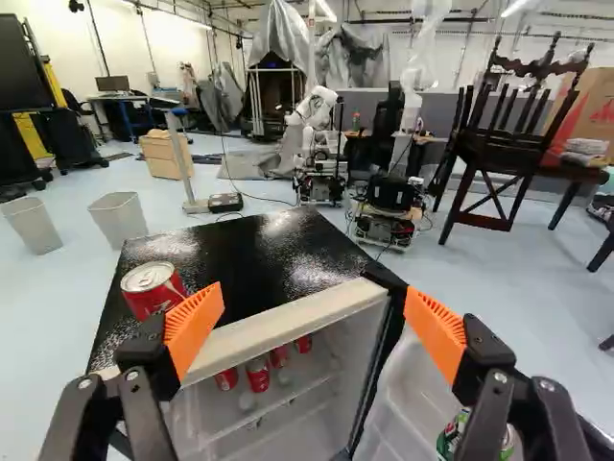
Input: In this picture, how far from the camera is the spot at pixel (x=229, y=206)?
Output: 8.0 feet
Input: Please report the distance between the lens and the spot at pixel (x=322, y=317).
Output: 1.1 feet
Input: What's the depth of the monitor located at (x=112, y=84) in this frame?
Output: 15.5 feet
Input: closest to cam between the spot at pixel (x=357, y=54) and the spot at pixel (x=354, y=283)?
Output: The spot at pixel (x=354, y=283)
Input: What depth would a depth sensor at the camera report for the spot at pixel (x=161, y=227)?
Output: 7.1 feet
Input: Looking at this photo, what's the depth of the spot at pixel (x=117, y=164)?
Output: 12.8 feet
